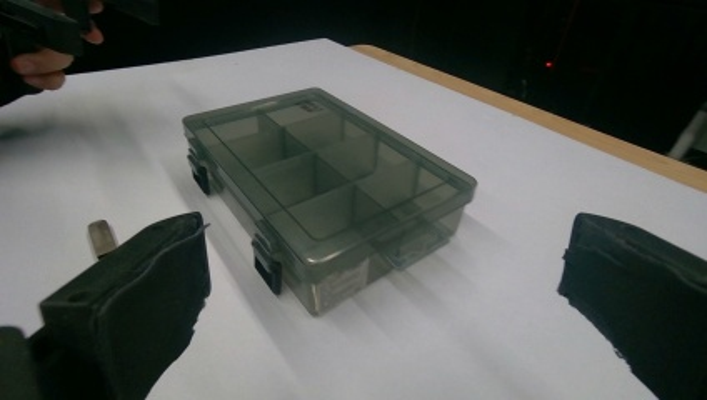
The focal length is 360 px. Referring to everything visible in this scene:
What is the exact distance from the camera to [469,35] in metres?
1.46

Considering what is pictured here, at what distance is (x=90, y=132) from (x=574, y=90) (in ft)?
6.36

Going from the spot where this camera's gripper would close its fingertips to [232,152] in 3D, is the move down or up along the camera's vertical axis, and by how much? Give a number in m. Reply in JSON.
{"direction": "up", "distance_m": 0.040}

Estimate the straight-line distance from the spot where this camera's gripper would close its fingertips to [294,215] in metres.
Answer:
0.10

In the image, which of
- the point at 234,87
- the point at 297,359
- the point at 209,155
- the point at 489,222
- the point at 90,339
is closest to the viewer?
the point at 90,339

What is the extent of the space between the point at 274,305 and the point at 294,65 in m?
0.43

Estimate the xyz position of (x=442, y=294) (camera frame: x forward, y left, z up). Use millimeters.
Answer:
(224, -56, -59)

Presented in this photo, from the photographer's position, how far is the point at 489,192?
31.3cm

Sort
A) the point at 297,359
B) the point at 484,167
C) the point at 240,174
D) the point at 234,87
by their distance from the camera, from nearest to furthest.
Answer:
the point at 297,359, the point at 240,174, the point at 484,167, the point at 234,87

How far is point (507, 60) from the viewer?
1432mm

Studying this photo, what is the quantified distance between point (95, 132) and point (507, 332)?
0.40m

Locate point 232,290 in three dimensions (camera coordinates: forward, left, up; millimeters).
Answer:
(216, 72, -55)

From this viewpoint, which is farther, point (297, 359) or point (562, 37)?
point (562, 37)

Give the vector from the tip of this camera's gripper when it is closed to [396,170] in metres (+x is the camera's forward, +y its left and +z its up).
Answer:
(0.145, -0.022, 0.027)

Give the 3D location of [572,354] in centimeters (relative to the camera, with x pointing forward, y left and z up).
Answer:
(19.6, -12.0, -8.4)

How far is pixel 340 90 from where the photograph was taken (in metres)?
0.48

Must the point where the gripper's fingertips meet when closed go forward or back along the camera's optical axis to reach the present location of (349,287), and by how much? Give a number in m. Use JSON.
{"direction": "forward", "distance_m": 0.098}

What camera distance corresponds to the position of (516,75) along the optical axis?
1763mm

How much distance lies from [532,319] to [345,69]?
450 millimetres

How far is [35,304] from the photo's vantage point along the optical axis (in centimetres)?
20.1

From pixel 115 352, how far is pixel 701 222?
0.40m

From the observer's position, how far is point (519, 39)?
1378mm

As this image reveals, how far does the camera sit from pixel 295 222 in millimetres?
202

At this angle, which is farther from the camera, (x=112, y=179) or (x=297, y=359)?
(x=112, y=179)

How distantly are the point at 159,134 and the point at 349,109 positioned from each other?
194 millimetres

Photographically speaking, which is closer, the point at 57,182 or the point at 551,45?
the point at 57,182

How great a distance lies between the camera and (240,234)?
0.837 feet
